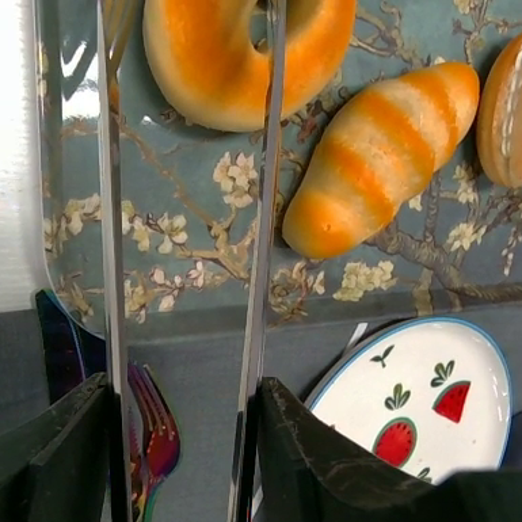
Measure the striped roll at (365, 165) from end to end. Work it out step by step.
Actual size ≈ 13.1 cm
Endpoints: (288, 243), (468, 64)
Apparent size = √((468 - 288)² + (243 - 64)²) = 254 px
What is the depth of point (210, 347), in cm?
27.4
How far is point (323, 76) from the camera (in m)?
0.223
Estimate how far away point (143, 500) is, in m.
0.279
